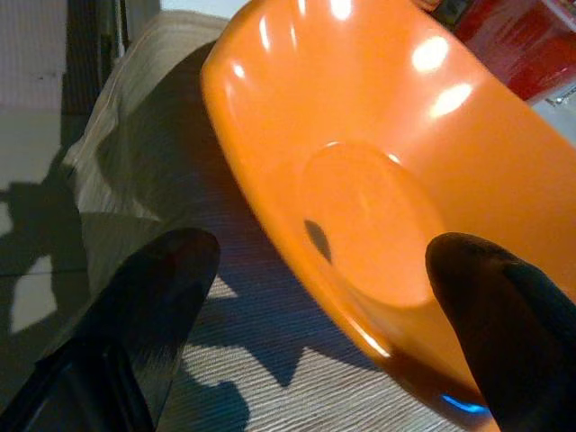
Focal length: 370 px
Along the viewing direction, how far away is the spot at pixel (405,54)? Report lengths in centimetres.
19.1 cm
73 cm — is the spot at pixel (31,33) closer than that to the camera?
No
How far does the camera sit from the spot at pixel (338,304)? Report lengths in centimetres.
8.1 cm
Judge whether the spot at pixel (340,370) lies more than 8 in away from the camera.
No
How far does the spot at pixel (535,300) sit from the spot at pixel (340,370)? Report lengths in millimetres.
86 mm
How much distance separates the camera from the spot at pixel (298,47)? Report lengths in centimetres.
15.1 cm
